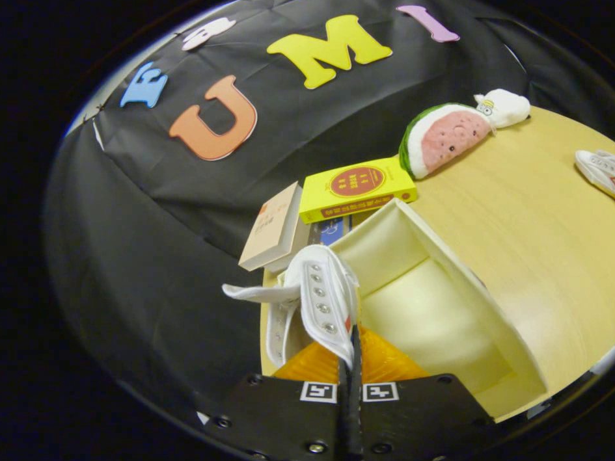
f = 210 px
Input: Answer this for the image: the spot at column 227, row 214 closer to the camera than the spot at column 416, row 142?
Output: No
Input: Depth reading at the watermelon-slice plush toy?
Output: Measured from the camera, the watermelon-slice plush toy is 0.352 m away.
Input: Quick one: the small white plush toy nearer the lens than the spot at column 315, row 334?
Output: No
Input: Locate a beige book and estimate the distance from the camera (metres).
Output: column 273, row 227, 0.524 m
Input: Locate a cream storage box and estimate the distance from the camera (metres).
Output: column 436, row 301, 0.244 m
